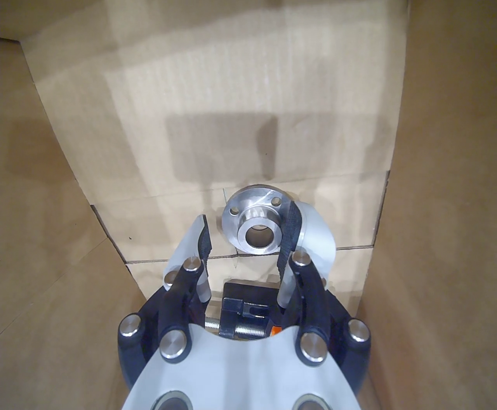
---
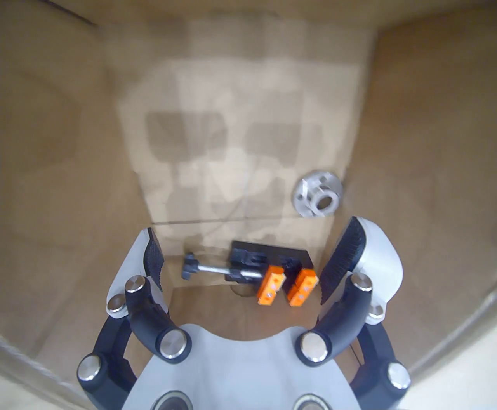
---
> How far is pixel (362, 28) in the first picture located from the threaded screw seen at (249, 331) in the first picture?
23.0 cm
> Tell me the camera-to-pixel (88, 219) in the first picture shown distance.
14.6 cm
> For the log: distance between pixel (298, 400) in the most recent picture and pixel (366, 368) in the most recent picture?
3.1 cm
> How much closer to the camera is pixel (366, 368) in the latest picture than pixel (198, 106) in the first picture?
4.8 cm
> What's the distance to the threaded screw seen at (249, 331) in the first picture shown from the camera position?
16.9 cm
